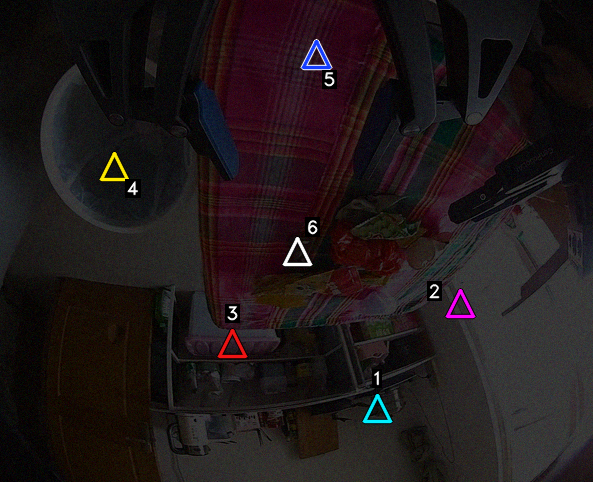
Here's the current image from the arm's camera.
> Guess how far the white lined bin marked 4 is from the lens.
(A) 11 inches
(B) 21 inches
A
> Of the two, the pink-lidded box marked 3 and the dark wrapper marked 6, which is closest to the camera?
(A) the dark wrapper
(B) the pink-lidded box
A
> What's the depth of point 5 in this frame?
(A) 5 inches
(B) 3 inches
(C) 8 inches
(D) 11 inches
A
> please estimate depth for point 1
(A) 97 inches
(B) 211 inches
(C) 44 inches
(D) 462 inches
C
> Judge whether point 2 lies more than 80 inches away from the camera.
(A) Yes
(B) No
B
